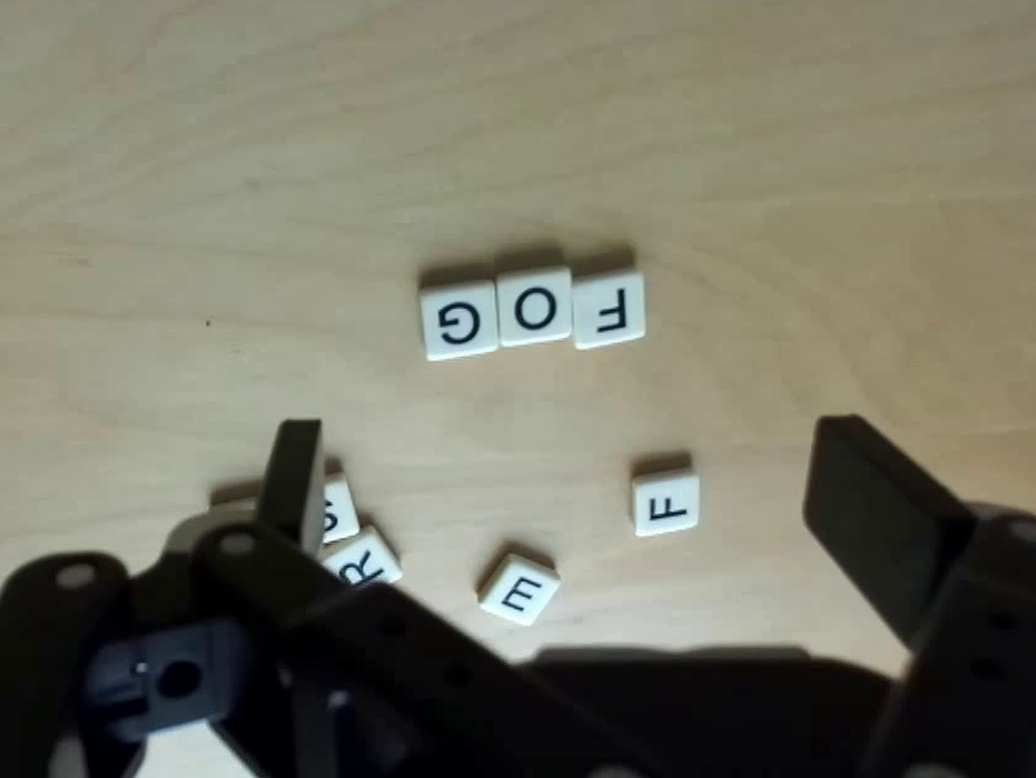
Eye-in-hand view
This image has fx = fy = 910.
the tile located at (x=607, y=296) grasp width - 18 mm
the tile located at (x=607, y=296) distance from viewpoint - 228 mm
